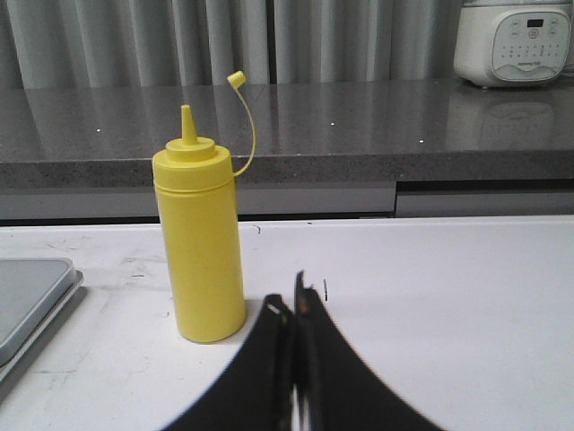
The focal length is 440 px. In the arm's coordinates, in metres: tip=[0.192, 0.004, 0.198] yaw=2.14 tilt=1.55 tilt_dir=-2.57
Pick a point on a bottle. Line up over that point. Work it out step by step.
Bottle: at (194, 177)
Where the gripper would land: below the picture
Gap right in the picture ≈ -0.072 m
Gap up in the picture ≈ 0.212 m
Picture right, in the arm's axes = (cos(yaw), sin(yaw)) = (cos(2.14), sin(2.14)) = (-0.539, 0.842)
Picture up, in the arm's axes = (-sin(yaw), cos(yaw)) = (-0.842, -0.539)
Move = gap right * picture right + gap up * picture up = -0.072 * (-0.539, 0.842) + 0.212 * (-0.842, -0.539) = (-0.140, -0.175) m
Target = tip + move = (0.192, 0.004) + (-0.140, -0.175) = (0.052, -0.171) m
Length of the move = sqrt((-0.140)^2 + (-0.175)^2) = 0.224 m
Lined up to begin with (within 0.02 m)? 0.224 >= 0.02, so no
